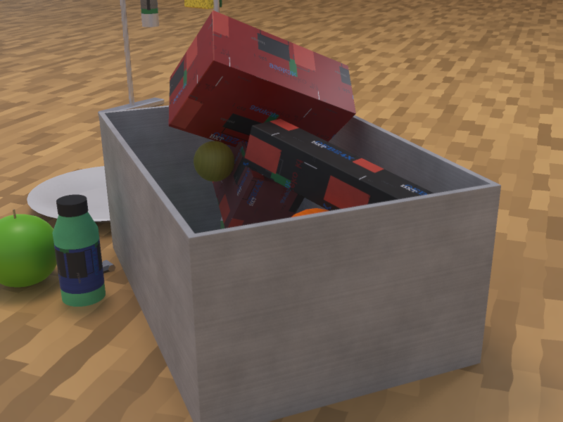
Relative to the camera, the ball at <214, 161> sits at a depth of 717 mm.
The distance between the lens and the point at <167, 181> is 855 mm.
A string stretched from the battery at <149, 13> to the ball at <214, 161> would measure 756 mm.
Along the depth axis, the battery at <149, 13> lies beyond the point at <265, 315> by 847 mm.
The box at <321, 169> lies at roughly 621 mm from the camera.
